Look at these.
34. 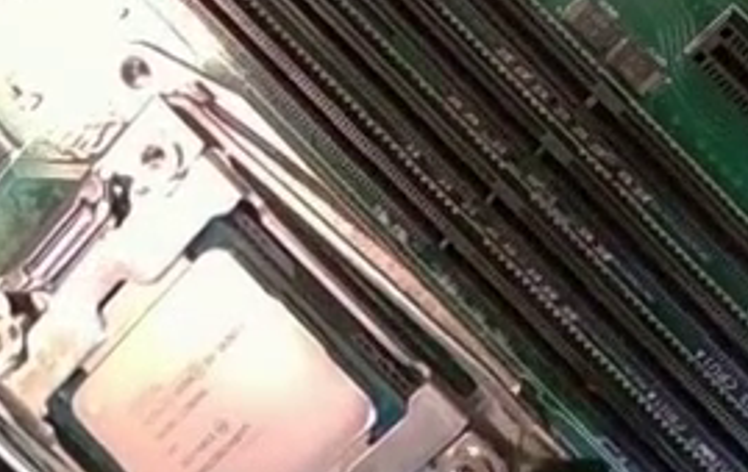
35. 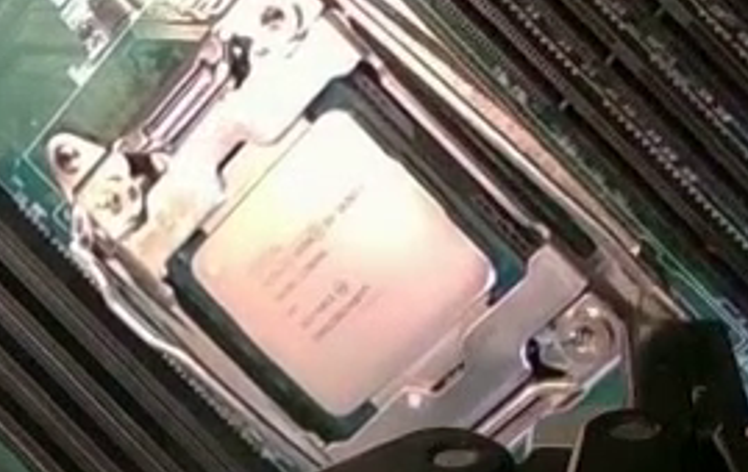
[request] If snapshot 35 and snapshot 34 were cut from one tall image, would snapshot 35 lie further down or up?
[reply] down
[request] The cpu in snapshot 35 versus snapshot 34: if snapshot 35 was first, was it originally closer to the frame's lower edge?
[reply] no
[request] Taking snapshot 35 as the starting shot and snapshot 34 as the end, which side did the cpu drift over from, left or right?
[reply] right
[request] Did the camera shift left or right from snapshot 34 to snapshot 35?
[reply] left
